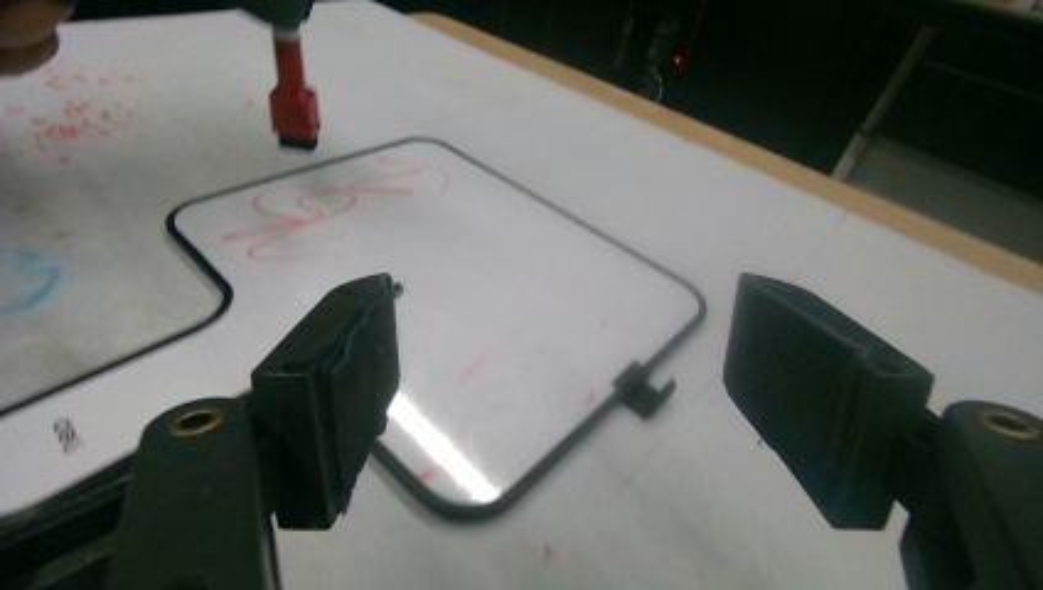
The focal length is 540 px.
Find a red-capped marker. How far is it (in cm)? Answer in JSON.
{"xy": [291, 99], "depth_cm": 20.8}
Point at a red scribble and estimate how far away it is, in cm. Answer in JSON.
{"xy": [293, 212], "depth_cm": 25.0}
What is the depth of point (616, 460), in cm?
17.6
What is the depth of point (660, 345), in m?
0.216
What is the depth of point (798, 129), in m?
1.495
